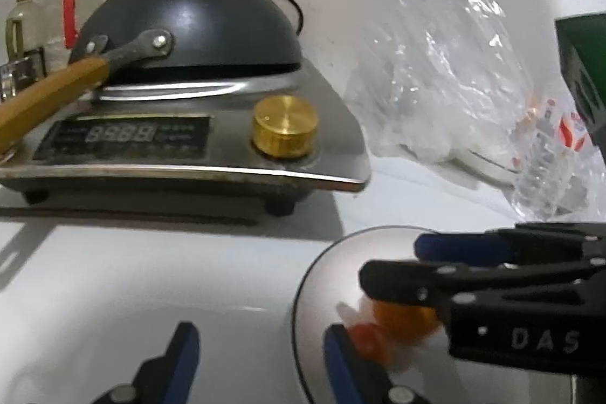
gripper opening for the gold knob (cm):
3.6
the induction cooker at pixel x=175, y=155 to the upturned black wok at pixel x=190, y=28 dist (cm):
16.4
